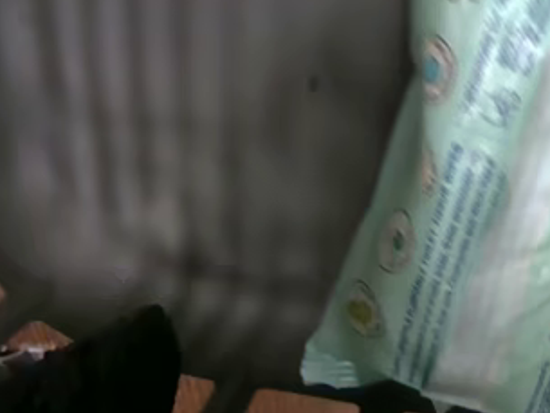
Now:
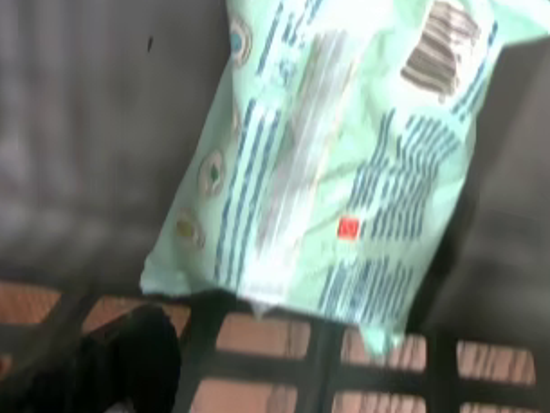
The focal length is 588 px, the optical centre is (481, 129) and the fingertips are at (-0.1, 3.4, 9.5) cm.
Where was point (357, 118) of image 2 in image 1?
out of view
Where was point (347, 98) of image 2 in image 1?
out of view
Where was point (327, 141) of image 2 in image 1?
out of view
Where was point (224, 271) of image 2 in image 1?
[407, 365]
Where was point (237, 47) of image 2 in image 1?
[433, 78]
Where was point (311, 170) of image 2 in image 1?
[527, 236]
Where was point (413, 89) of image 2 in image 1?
out of view
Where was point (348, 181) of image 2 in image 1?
out of view
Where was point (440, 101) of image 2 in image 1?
out of view
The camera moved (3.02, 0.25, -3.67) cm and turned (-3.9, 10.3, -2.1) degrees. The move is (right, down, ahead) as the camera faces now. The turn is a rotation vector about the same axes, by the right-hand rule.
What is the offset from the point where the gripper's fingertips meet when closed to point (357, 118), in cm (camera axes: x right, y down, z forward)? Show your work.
Same point in image 1: out of view, so can't triangulate
Depth ≈ 14.0 cm
Right of the camera = (x - centre x) · depth / focal length = (357 - 481) · 14.0 / 588 = -3.0 cm
Down from the camera = (y - centre y) · depth / focal length = (118 - 129) · 14.0 / 588 = -0.3 cm
From the fingertips = (right, down, depth) - fingertips = (-3.0, -0.3, 14.0) - (-0.1, 3.4, 9.5) = (-2.9, -3.7, 4.5) cm
Between the fingers? no
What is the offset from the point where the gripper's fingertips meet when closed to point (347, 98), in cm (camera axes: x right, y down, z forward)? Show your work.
Same point in image 1: out of view, so can't triangulate
Depth ≈ 13.7 cm
Right of the camera = (x - centre x) · depth / focal length = (347 - 481) · 13.7 / 588 = -3.1 cm
Down from the camera = (y - centre y) · depth / focal length = (98 - 129) · 13.7 / 588 = -0.7 cm
From the fingertips = (right, down, depth) - fingertips = (-3.1, -0.7, 13.7) - (-0.1, 3.4, 9.5) = (-3.0, -4.1, 4.2) cm
Between the fingers? no
